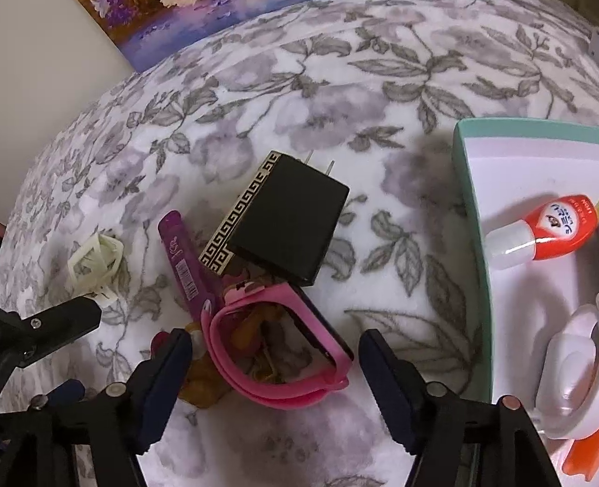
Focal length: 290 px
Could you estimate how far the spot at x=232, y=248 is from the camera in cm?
12.2 centimetres

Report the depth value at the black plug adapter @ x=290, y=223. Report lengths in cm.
12.5 centimetres

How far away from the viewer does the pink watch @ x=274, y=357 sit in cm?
13.6 centimetres

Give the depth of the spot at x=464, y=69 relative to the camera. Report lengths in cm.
16.3 centimetres

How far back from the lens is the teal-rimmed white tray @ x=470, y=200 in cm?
11.0 centimetres

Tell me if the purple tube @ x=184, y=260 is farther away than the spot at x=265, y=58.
No

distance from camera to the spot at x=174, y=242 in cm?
17.1 centimetres

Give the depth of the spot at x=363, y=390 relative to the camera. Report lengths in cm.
11.7 centimetres

